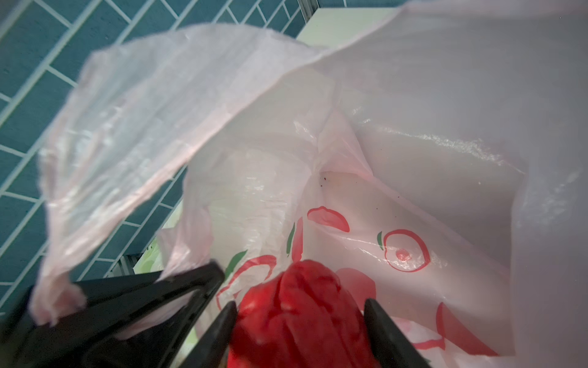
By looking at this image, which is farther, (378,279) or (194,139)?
(378,279)

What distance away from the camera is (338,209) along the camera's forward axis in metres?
0.292

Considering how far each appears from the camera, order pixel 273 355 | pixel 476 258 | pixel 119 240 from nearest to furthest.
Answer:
pixel 273 355 → pixel 476 258 → pixel 119 240

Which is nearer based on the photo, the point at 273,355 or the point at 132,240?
the point at 273,355

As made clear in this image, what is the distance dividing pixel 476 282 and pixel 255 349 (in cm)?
24.1

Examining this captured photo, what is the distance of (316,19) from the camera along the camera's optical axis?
1.635ft

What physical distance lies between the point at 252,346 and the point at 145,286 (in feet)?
0.266

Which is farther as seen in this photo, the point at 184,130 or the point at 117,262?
the point at 117,262

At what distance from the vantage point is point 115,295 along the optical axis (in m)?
0.109

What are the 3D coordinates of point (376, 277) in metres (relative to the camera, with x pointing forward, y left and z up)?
(0.246, -0.092, -0.094)

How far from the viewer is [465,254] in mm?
219

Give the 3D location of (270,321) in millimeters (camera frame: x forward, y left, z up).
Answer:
(73, 10, -42)

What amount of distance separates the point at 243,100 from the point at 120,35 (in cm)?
44.2

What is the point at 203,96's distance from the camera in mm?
68

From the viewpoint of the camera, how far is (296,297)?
0.076 m

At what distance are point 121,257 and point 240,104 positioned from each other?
0.600 m

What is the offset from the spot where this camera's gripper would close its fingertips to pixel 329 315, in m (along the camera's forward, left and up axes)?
(-0.019, -0.012, 0.009)

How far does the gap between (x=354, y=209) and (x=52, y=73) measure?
0.482 metres

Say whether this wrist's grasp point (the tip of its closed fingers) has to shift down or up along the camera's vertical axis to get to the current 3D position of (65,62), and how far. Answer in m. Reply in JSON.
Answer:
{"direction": "up", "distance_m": 0.234}

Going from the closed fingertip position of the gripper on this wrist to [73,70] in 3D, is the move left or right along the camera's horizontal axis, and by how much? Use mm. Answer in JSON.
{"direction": "left", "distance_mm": 349}

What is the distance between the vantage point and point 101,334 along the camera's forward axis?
0.305 feet

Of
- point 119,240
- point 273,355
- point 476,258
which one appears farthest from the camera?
point 119,240

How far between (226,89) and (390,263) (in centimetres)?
24.7

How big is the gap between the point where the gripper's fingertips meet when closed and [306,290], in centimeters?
2.2

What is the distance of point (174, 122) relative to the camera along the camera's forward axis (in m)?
0.067

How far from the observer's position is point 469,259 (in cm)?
21.6

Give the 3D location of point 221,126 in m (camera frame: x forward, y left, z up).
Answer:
(0.066, 0.025, 0.020)
